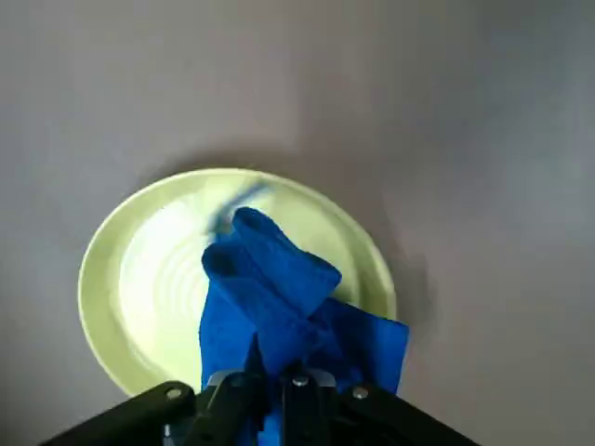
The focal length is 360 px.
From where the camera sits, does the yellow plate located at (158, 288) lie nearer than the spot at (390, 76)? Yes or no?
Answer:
no
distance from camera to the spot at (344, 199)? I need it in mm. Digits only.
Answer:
203
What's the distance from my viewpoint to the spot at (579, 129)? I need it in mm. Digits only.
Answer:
186
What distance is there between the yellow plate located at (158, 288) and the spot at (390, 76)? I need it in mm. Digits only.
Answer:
180
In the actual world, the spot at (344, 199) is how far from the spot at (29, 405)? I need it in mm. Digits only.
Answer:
274
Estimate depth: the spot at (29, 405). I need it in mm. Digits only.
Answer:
263
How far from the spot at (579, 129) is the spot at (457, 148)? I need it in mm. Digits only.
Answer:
62
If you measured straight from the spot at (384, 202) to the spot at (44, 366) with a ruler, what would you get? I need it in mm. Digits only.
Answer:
258
